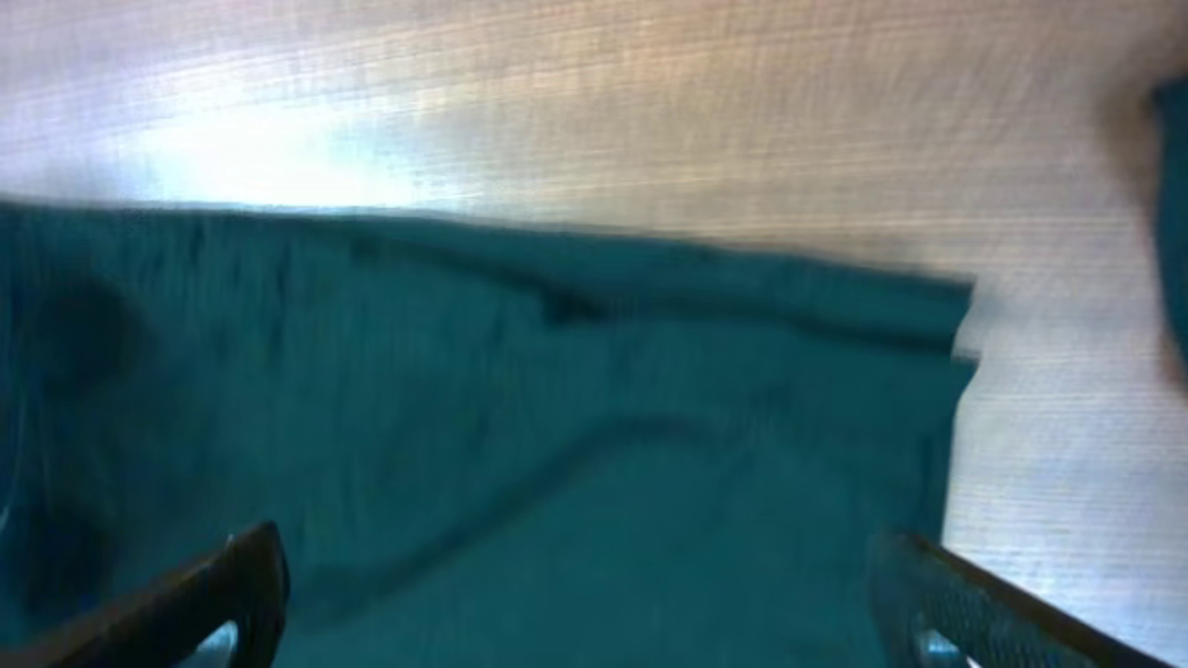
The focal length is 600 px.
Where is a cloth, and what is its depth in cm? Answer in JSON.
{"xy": [580, 442], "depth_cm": 24.8}
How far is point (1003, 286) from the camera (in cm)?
22.1
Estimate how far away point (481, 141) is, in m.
0.257
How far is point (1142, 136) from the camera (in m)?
0.211
